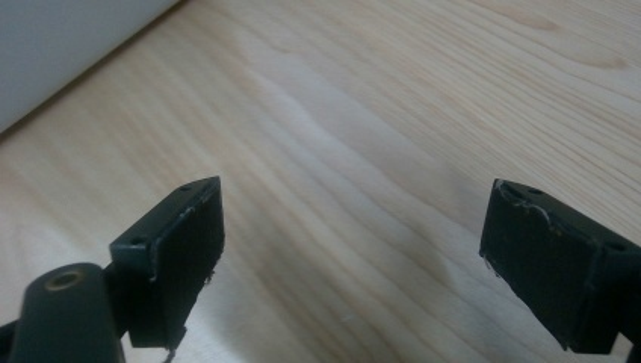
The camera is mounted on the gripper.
### Between pixel x=173, y=338 and pixel x=366, y=331, which is at greater depth? Answer in a sentence.
That would be pixel x=366, y=331.

### Camera distance of pixel x=437, y=40, in millimeters? No need to be exact. Answer in a sentence.
It's roughly 155 mm from the lens.

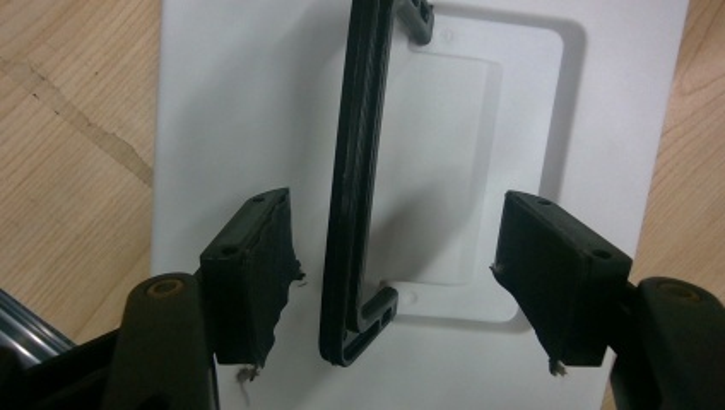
### Between pixel x=223, y=120 and pixel x=93, y=187, which is at greater depth? Answer in a sentence.
That would be pixel x=93, y=187.

### Camera distance of pixel x=465, y=390, in millimeters? No need to be exact. Answer in a sentence.
It's roughly 144 mm from the lens.

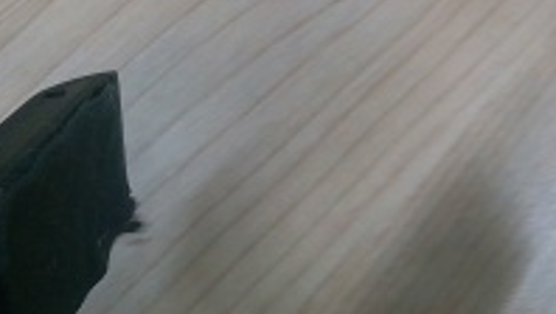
### Between pixel x=35, y=214 and pixel x=380, y=63, which is at greater depth? Answer in a sentence.
That would be pixel x=380, y=63.

### Camera distance of pixel x=301, y=35, in millimeters? No need to be exact. Answer in a sentence.
It's roughly 130 mm from the lens.

